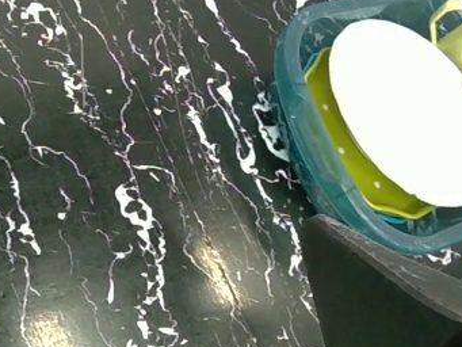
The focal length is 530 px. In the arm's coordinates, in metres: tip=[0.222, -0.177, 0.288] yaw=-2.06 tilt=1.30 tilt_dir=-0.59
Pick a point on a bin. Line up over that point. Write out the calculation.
Bin: pixel (287, 73)
Spot straight below the gripper: (22, 319)
Error right in the picture ≈ 0.193 m
Error up in the picture ≈ 0.205 m
Picture right, in the arm's axes = (cos(yaw), sin(yaw)) = (cos(-2.06), sin(-2.06)) = (-0.470, -0.883)
Picture up, in the arm's axes = (-sin(yaw), cos(yaw)) = (0.883, -0.470)
Move = error right × picture right + error up × picture up = 0.193 × (-0.470, -0.883) + 0.205 × (0.883, -0.470) = (0.090, -0.267) m
New position = tip + move = (0.222, -0.177) + (0.090, -0.267) = (0.312, -0.444) m
Length of the move = √(0.090² + (-0.267)²) = 0.282 m
Lined up before the move (within 0.02 m)? 0.282 ≥ 0.02, so no
